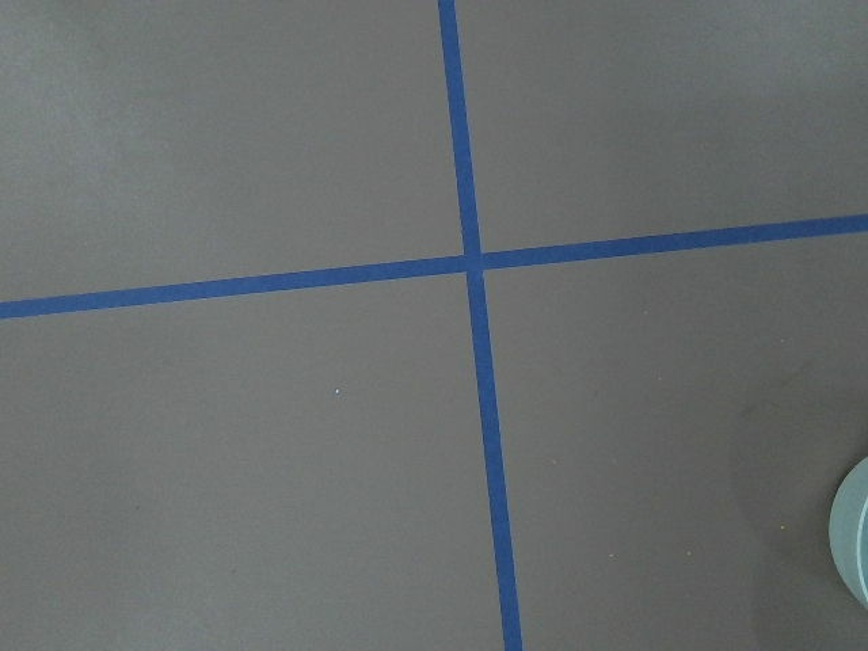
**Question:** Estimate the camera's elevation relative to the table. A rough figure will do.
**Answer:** The camera is at 37 centimetres.

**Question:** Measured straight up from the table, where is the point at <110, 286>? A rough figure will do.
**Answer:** It's 0 centimetres up.

